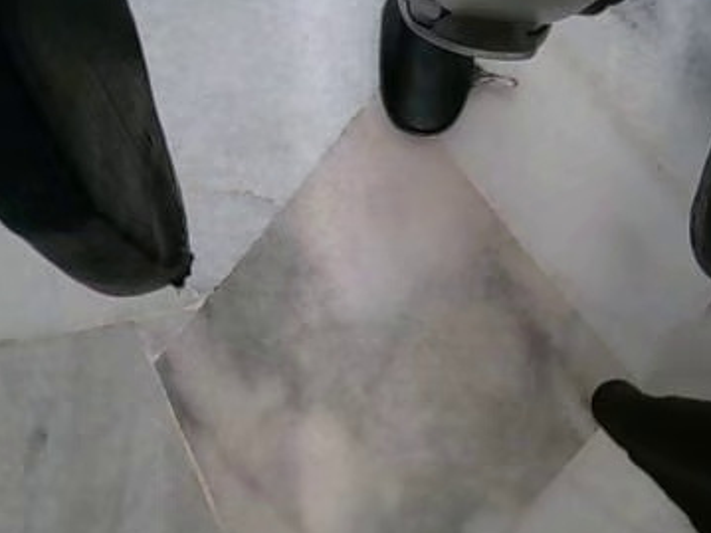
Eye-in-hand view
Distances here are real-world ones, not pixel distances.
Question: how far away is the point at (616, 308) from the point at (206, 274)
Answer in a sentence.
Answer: Going straight from the point at (206, 274) to the point at (616, 308) covers 32.2 cm.

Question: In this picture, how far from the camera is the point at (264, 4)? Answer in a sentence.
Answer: The point at (264, 4) has a depth from the camera of 61.5 cm.

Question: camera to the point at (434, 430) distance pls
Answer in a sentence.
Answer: Seen from the camera, the point at (434, 430) lies at a depth of 63.0 cm.

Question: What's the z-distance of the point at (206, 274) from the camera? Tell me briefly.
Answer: The point at (206, 274) sits 63.3 cm from the camera.

